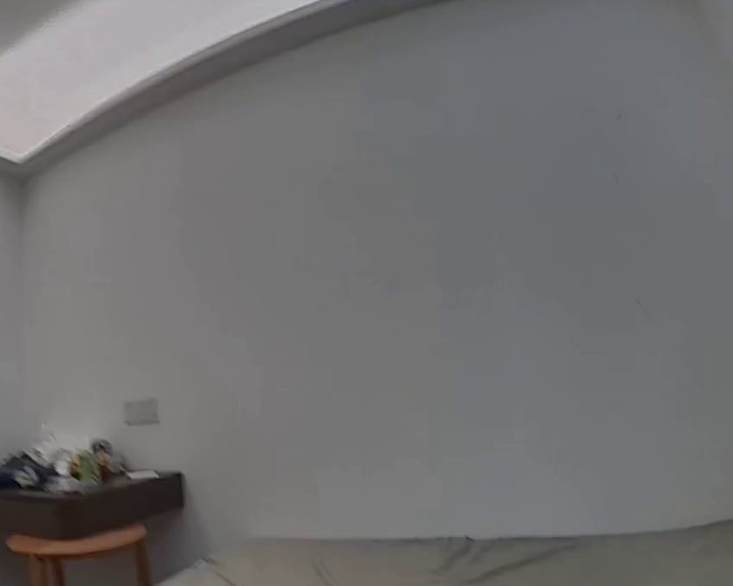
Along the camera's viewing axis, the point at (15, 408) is 6.0 feet out.
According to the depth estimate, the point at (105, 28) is 5.9 feet from the camera.
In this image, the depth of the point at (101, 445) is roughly 5.3 feet.
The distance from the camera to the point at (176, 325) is 5.8 feet.
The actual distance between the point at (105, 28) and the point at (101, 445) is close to 6.0 feet.
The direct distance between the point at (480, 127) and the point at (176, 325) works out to 4.3 feet.
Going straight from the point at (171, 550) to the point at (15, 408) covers 3.5 feet.
